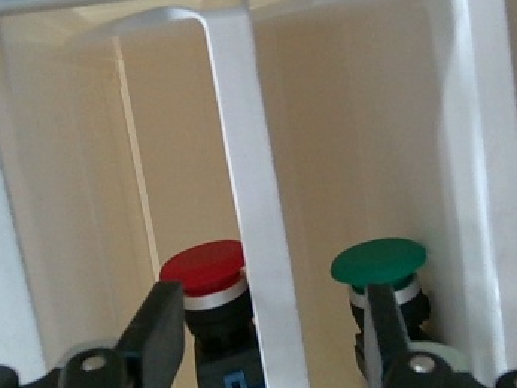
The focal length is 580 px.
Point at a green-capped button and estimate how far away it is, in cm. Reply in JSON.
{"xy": [379, 264], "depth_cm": 22.7}
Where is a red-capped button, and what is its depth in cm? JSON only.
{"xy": [206, 275], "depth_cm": 21.5}
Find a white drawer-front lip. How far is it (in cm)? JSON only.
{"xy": [258, 197], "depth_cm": 15.7}
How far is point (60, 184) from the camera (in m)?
0.193
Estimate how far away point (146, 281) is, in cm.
37.2
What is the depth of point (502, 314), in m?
0.164
